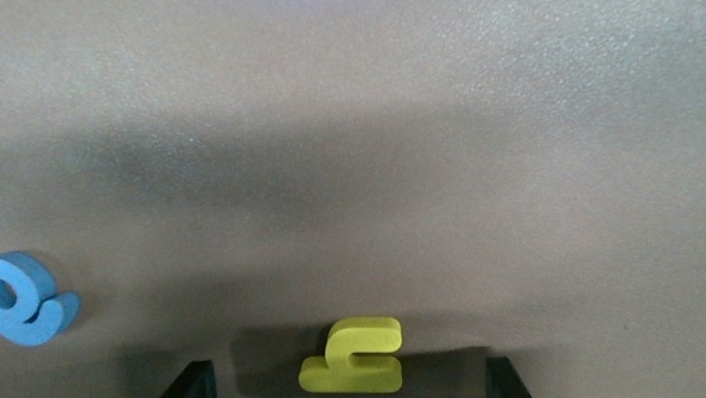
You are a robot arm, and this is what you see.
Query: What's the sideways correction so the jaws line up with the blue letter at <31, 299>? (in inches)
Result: left by 4.0
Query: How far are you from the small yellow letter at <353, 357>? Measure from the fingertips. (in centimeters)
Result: 1.7
